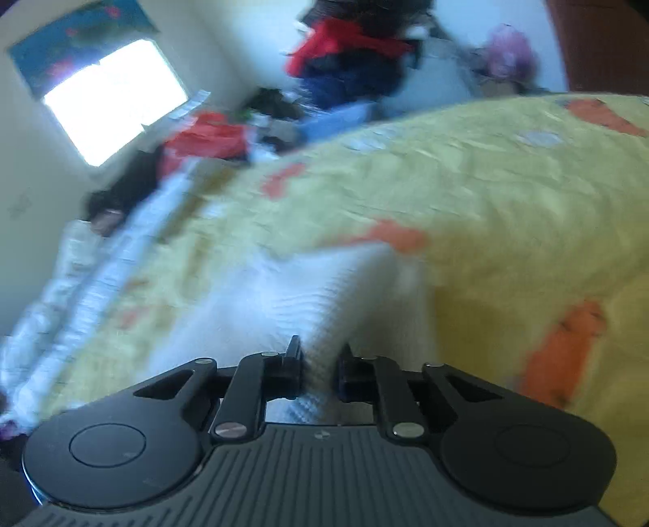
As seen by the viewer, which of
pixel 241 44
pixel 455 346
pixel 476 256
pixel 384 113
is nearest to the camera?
pixel 455 346

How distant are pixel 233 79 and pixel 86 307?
259.7cm

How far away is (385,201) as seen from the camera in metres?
0.34

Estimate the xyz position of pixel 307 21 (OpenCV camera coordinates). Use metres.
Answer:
(-0.085, -1.471, 1.322)

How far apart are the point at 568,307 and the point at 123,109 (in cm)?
257.3

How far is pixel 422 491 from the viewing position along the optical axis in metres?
0.04

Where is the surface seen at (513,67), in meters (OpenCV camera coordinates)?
(1.039, -1.101, 1.091)

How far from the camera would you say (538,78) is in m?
1.19

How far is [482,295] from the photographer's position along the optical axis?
0.638 ft

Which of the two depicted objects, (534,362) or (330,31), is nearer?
(534,362)

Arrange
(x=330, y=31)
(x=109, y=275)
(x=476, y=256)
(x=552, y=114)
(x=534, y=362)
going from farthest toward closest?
(x=330, y=31), (x=109, y=275), (x=552, y=114), (x=476, y=256), (x=534, y=362)

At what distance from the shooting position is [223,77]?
7.338 feet

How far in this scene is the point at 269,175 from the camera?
583mm

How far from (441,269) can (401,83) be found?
1.50 meters

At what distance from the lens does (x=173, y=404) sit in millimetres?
61

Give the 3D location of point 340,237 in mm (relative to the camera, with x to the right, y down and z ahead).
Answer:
(20, -36, 326)

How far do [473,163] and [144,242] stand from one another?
633 mm

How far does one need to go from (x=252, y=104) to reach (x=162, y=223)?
7.045 ft

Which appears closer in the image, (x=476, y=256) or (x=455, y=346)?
(x=455, y=346)

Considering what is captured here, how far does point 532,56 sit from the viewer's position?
1.06m

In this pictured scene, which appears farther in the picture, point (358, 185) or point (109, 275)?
point (109, 275)

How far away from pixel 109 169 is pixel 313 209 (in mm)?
2051

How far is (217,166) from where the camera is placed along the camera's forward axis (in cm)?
74.2
